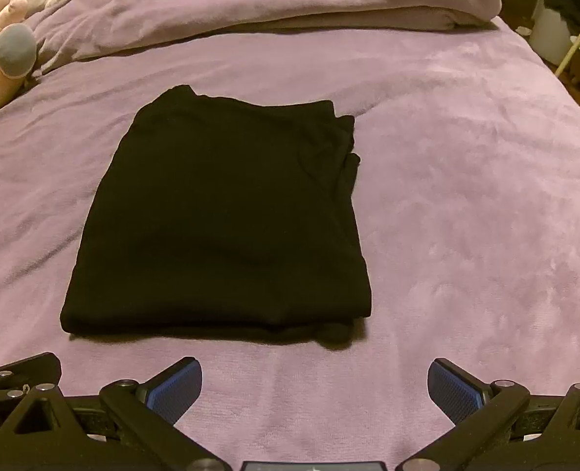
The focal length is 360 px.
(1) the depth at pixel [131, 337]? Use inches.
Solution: About 9.3 inches from the camera.
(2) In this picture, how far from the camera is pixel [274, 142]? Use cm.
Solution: Depth: 33.2 centimetres.
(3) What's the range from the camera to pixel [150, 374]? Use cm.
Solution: Roughly 21.8 centimetres from the viewpoint.
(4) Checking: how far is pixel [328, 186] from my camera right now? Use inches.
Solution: About 11.1 inches from the camera.
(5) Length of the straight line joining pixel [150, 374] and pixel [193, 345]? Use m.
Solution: ~0.037 metres
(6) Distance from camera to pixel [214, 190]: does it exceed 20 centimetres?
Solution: yes
